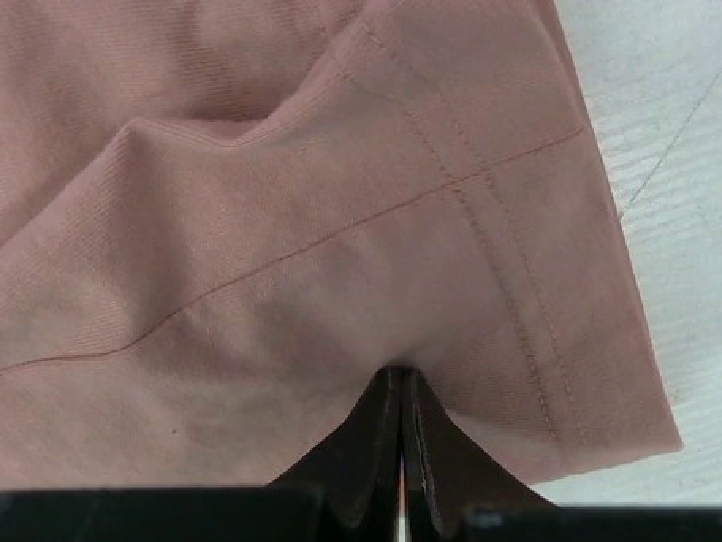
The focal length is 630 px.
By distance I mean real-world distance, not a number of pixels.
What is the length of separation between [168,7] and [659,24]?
91 mm

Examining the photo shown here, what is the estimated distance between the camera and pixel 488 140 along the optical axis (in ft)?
0.413

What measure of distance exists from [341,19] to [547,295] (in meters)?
0.071

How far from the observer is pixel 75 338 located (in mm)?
145

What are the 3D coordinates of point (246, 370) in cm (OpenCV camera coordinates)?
(-2.6, 2.3, 14.5)

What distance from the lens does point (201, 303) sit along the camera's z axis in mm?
141

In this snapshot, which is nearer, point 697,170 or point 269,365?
point 697,170

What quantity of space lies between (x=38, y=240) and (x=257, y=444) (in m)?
0.068

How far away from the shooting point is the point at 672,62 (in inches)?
4.56

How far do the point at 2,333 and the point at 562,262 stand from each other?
0.414 ft

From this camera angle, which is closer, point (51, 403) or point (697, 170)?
point (697, 170)

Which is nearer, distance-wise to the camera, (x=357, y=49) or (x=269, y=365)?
(x=357, y=49)

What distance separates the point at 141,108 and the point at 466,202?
68 mm

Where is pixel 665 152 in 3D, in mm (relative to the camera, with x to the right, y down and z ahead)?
(61, -24, 122)

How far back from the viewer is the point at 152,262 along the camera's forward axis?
0.137m

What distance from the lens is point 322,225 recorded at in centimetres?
13.3

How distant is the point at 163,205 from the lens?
134mm

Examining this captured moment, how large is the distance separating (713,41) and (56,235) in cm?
13.4

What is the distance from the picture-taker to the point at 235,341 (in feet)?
0.467

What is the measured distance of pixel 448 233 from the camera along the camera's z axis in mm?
133

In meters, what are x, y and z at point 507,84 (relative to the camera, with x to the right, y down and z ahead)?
(0.028, -0.036, 0.121)
